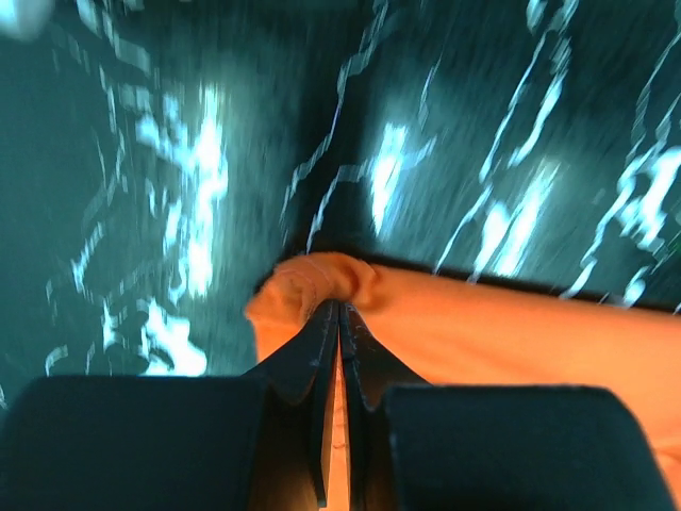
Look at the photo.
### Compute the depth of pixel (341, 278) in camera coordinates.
14.4 centimetres.

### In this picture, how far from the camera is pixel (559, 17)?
11.9 centimetres.

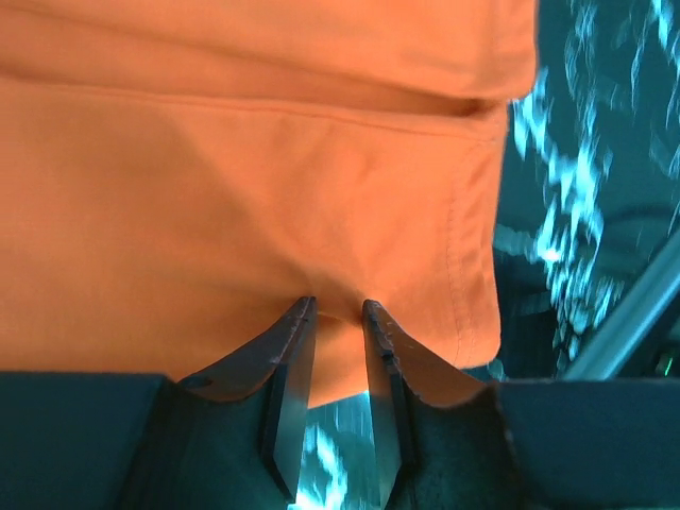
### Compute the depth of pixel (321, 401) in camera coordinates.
15.8 centimetres.

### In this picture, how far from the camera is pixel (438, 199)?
16.8 centimetres.

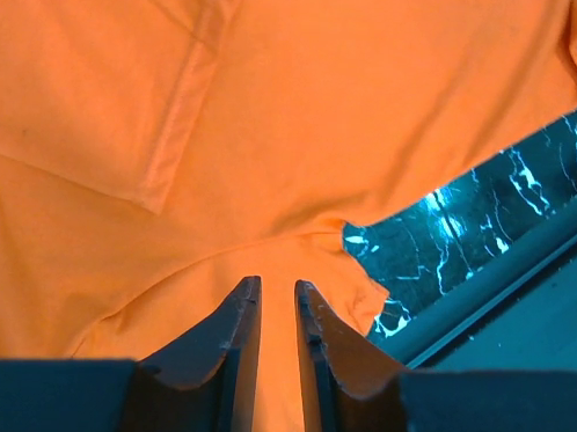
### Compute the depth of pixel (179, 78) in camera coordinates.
26.9 centimetres.

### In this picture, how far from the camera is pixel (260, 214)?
29.1 centimetres.

